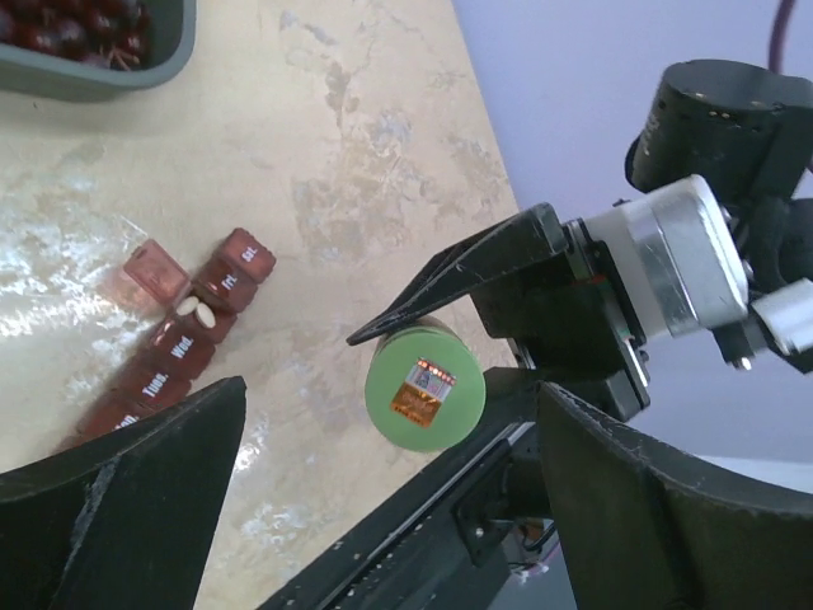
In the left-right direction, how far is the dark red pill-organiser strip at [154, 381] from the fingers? Approximately 0.151 meters to the left.
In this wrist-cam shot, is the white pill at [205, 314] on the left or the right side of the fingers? Confirmed: left.
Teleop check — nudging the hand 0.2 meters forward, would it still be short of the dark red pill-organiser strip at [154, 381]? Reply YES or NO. NO
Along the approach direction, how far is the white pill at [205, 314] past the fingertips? 0.149 meters more.
